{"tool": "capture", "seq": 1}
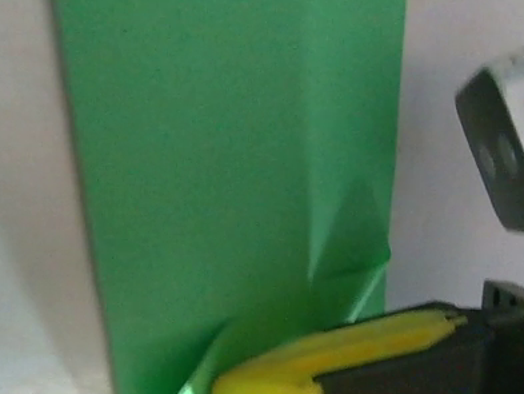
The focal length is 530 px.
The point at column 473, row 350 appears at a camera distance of 10.5 cm.
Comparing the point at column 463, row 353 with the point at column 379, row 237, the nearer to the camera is the point at column 463, row 353.
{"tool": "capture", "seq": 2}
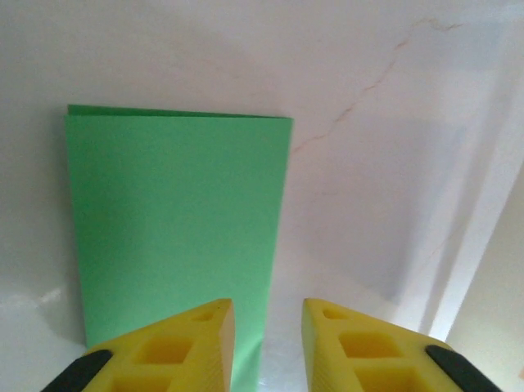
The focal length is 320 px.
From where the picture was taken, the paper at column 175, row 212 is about 13.2 cm away.
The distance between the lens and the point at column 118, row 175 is 11.2 cm.
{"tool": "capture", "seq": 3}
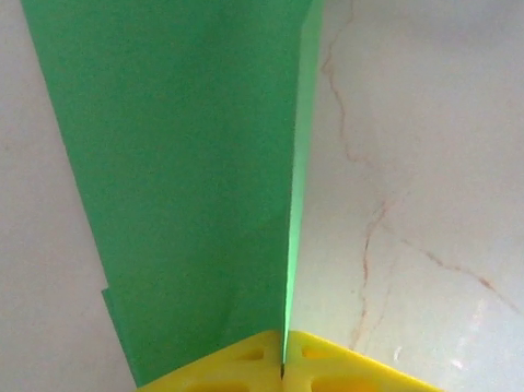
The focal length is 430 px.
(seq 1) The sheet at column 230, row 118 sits 12.1 cm from the camera.
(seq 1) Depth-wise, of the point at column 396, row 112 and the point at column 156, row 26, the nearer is the point at column 156, row 26.
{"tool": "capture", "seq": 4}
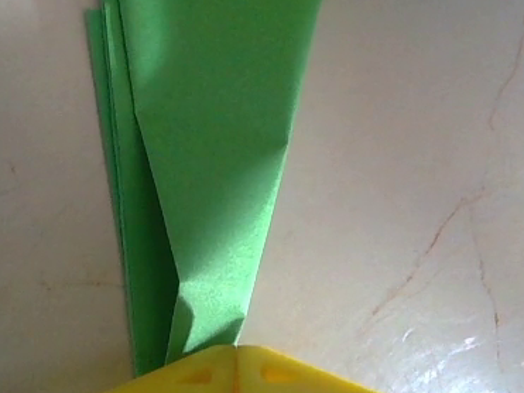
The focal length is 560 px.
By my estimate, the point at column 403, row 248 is 12.6 cm from the camera.
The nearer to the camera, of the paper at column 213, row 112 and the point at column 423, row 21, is the paper at column 213, row 112.
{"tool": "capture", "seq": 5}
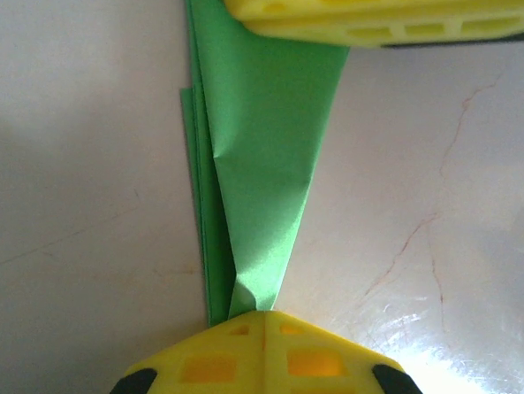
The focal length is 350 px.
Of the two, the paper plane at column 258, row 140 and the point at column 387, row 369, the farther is the paper plane at column 258, row 140.
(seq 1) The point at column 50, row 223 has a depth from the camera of 10.0 cm.
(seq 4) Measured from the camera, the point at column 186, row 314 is 9.3 cm away.
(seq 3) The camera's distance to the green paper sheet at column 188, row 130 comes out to 11.8 cm.
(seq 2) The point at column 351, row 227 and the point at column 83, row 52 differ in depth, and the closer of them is the point at column 83, row 52.
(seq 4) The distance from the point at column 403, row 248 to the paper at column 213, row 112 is 5.8 cm.
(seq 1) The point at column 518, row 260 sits 24.4 cm from the camera.
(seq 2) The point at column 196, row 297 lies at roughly 15.5 cm from the camera.
